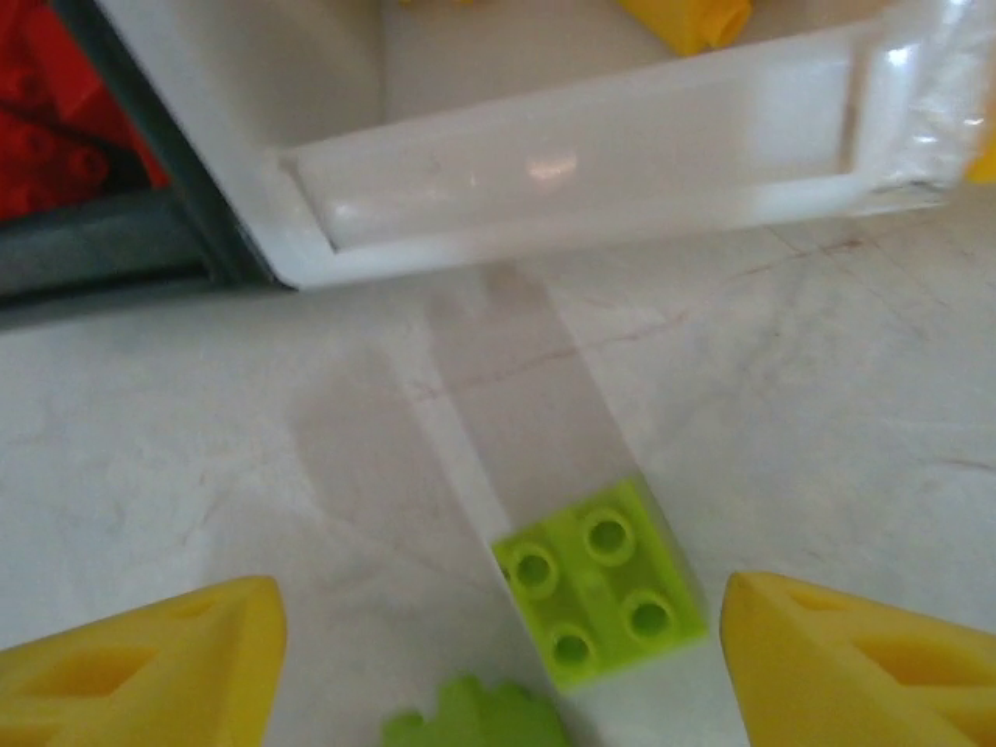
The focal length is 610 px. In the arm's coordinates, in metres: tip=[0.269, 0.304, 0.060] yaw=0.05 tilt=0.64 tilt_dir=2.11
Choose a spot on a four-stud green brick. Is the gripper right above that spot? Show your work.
Four-stud green brick: at (599, 598)
Where the gripper would land: (545, 570)
Error right in the image ~ 0.010 m
Error up in the image ~ -0.004 m
Image right, in the arm's axes = (cos(yaw), sin(yaw)) = (cos(0.05), sin(0.05)) = (0.999, 0.050)
Image up, in the arm's axes = (-sin(yaw), cos(yaw)) = (-0.050, 0.999)
Move = error right * image right + error up * image up = 0.010 * (0.999, 0.050) + (-0.004) * (-0.050, 0.999) = (0.010, -0.003) m
Target = tip + move = (0.269, 0.304) + (0.010, -0.003) = (0.279, 0.301) m
Length of the move = sqrt(0.010**2 + (-0.003)**2) = 0.010 m
Lined up (within 0.02 m)? 0.010 < 0.02, so yes
